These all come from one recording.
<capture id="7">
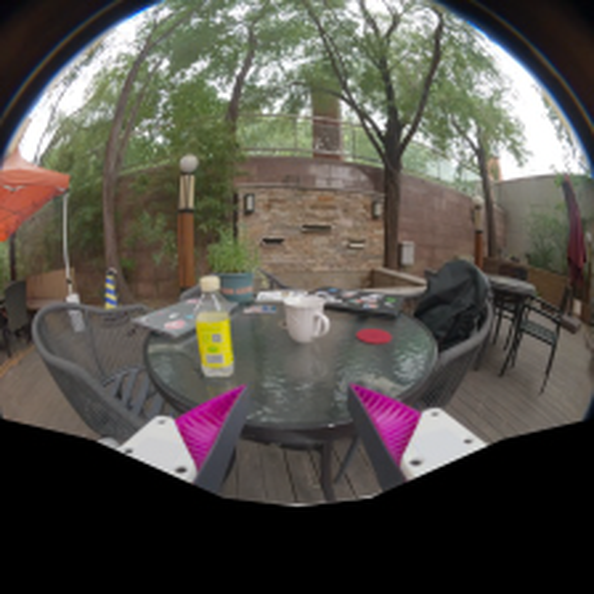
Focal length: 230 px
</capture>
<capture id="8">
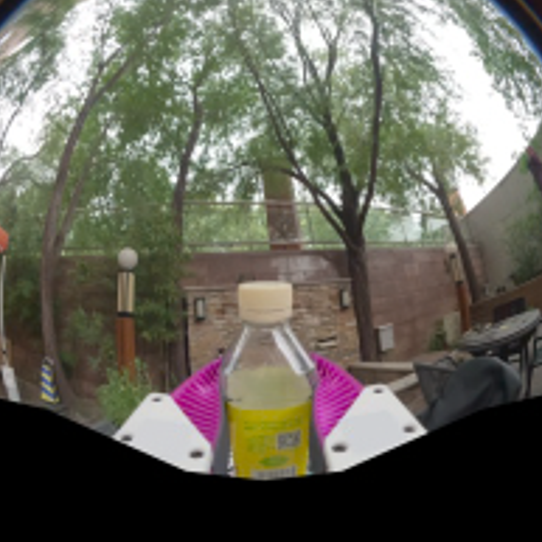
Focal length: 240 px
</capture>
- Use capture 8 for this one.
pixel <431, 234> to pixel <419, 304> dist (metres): 1.4
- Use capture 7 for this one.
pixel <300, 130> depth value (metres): 3.2
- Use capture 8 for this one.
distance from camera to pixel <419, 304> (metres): 3.9
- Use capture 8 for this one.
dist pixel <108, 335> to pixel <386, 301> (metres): 4.4
